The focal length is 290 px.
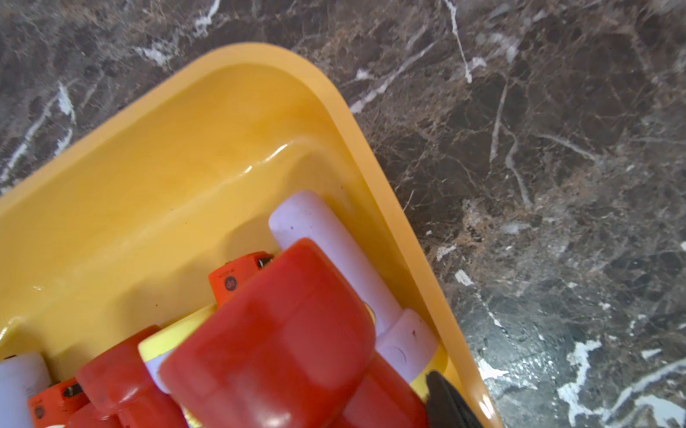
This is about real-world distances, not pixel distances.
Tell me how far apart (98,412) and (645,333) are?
32.7 centimetres

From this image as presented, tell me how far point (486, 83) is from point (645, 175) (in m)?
0.115

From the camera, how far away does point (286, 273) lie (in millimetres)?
73

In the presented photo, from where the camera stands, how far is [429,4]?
0.186 meters

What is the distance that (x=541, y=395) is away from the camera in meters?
0.170

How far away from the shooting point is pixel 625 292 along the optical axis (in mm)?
169

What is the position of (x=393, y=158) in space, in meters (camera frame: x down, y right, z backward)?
(-0.033, 0.032, -0.183)

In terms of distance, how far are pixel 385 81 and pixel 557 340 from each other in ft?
0.616

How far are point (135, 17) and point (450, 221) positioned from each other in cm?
23.9

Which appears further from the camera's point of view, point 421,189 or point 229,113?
point 421,189

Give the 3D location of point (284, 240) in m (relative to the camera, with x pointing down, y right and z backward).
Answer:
(0.012, -0.028, -0.145)

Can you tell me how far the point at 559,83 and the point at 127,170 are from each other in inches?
9.83

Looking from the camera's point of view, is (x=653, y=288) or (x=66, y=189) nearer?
(x=66, y=189)

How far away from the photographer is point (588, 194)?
0.174 metres

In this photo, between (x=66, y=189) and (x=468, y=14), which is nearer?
(x=66, y=189)

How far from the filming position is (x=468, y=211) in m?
0.179

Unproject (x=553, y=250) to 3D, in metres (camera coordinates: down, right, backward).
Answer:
(0.022, 0.134, -0.174)

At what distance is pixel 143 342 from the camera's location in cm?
15.7

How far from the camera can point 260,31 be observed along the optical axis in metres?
0.194

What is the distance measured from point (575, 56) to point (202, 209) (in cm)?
25.0

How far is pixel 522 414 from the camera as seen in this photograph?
17.1 cm
